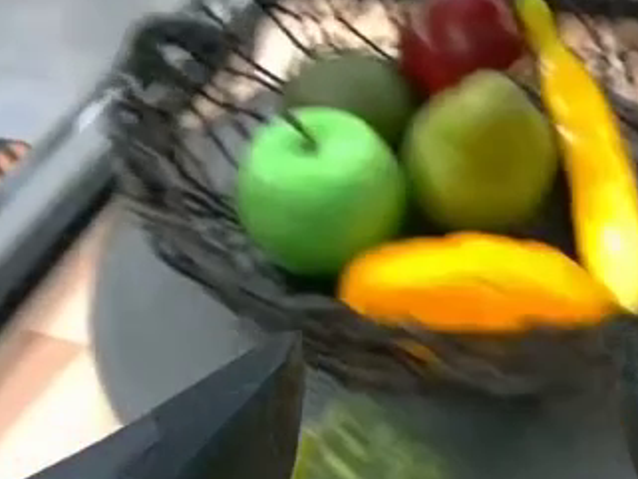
Input: If you read the image row by row starting at the bottom edge, which of the pear or the red apple at 462,30 comes up first?
Output: the pear
Input: Turn the picture upside down. Is the banana now to the left or right of the red apple at 462,30?
Output: left
Input: If someone who confuses left with right were asked to point at the object on the right here, which would they point at, the pear or the green apple at 324,183?
Output: the green apple
Input: Would a robot be mistaken if it reported that the banana appears right of the red apple at 462,30 in the camera image?
Output: no
Input: If I tell someone standing where the camera is to look right of the green apple at 324,183 to find the pear, is that correct advice?
Output: yes
